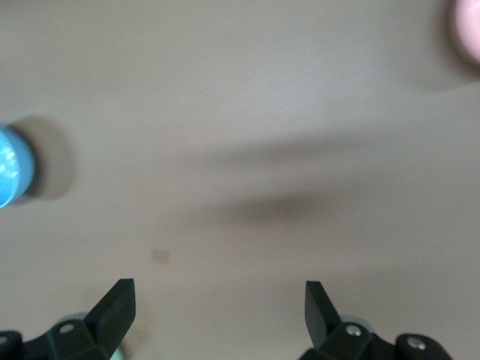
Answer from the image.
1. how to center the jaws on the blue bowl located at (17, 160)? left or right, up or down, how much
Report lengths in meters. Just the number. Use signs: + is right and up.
-0.312, +0.059
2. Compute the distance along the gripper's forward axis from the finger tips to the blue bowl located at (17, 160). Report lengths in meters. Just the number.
0.264
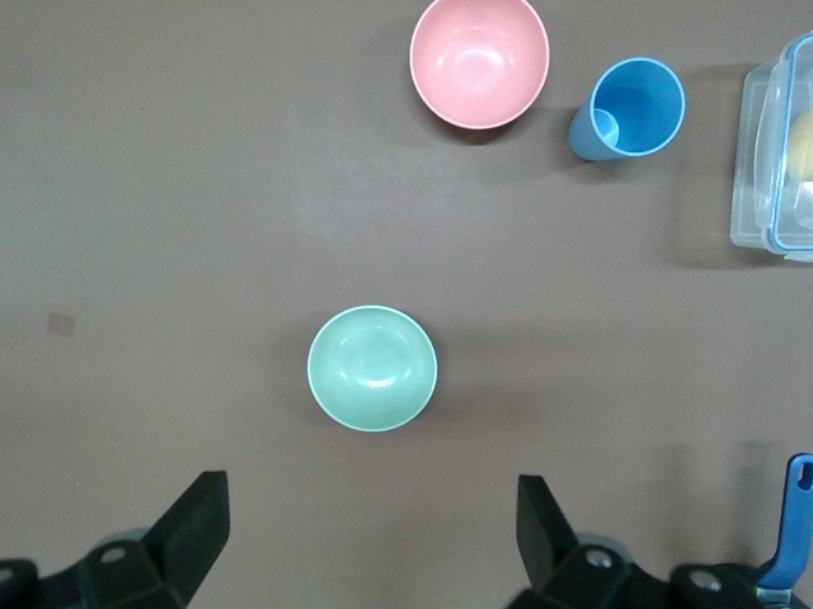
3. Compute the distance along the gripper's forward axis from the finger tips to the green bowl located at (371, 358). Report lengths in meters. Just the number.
0.394
